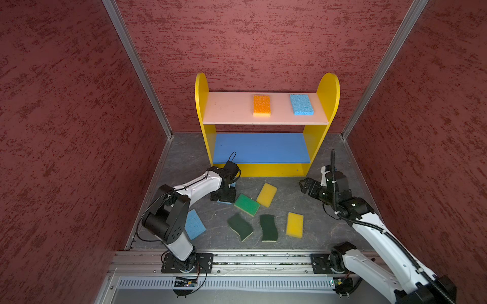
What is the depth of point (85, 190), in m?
0.64
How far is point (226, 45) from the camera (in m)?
0.83
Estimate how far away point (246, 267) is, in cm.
75.2
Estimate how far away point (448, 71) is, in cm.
62.0
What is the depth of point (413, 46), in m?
0.76
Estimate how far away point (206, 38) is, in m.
0.81
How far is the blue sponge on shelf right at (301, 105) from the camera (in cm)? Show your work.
Endpoints: (291, 105), (311, 105)
Physical size ≈ 8.3 cm
Size in pixels = 311 − 291 = 20 px
Focal length ≈ 180 px
Depth = focal length × physical size ÷ size in pixels = 180 × 8.3 ÷ 20 = 74.7 cm
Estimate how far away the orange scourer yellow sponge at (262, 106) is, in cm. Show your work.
Endpoints: (252, 106), (271, 106)
Physical size ≈ 7.6 cm
Size in pixels = 271 − 252 = 19 px
Depth = focal length × physical size ÷ size in pixels = 180 × 7.6 ÷ 19 = 72.0 cm
